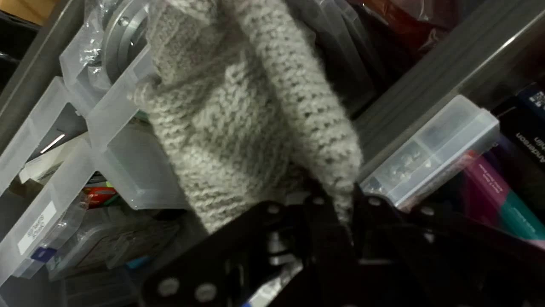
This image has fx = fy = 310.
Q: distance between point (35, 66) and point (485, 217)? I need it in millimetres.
Roughly 567 mm.
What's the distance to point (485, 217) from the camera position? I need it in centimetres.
Point (485, 217) sits about 31.7 cm away.
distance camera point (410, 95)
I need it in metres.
Estimated at 0.172 m.
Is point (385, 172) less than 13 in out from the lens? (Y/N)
Y
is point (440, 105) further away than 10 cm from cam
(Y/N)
Y
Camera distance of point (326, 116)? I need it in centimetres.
Depth: 12.8 cm.
